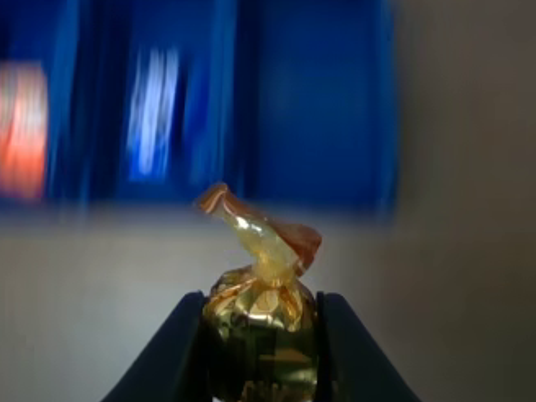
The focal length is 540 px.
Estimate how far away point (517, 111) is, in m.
0.370
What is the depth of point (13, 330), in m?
0.358
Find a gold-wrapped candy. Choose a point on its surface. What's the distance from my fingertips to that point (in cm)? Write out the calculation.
Where the fingertips would meet: at (275, 295), depth ≈ 9.9 cm
Gold-wrapped candy: at (260, 311), depth ≈ 8.5 cm
Forward = object depth − fingertip depth = 8.5 − 9.9 = -1.4 cm
Right of the fingertips ≈ -0.2 cm
Down from the fingertips ≈ -0.2 cm
Distance = √(forward² + right² + down²) = √((-1.4)² + (-0.2)² + (-0.2)²) = 1.4 cm
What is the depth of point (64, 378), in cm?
34.7
